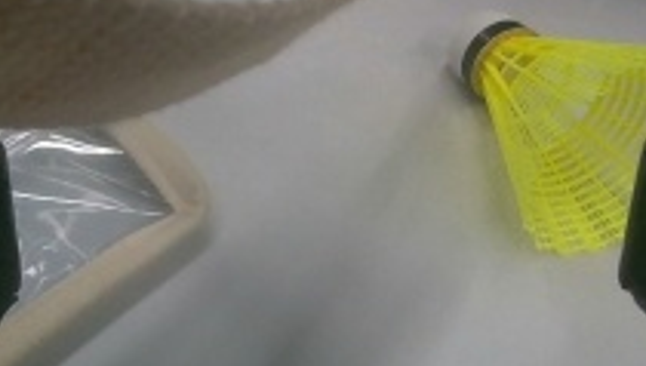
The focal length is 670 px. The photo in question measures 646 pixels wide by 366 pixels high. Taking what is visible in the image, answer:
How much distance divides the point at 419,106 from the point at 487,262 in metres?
0.059

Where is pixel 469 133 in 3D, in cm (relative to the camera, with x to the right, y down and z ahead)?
(4.7, -1.7, 22.4)

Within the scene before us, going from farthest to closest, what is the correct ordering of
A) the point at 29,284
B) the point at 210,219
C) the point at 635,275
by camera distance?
the point at 210,219 > the point at 29,284 > the point at 635,275

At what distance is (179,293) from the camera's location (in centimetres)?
16.0

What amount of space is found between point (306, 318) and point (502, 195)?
0.080m

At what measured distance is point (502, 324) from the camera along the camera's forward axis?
183 mm

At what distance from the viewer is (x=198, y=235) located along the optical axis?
171 millimetres

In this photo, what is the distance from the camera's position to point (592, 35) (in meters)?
0.282

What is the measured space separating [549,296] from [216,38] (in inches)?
6.28

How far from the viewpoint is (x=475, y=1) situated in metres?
0.273

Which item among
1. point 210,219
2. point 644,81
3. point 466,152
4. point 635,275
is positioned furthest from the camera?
point 466,152

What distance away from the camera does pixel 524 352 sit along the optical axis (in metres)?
0.180

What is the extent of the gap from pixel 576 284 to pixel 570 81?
0.195 ft

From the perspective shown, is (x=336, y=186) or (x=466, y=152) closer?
(x=336, y=186)

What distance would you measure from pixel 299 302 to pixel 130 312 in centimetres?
4.1

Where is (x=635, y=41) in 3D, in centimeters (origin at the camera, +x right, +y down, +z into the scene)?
(12.9, -6.0, 28.8)

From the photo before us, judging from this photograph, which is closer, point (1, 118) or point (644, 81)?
point (1, 118)

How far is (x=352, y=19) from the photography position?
0.803ft

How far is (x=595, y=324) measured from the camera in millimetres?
192

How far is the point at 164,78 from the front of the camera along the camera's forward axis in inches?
2.35

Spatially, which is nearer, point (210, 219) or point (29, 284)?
point (29, 284)

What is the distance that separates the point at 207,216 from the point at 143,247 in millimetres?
25

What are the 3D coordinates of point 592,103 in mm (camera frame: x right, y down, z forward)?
(82, -25, 213)
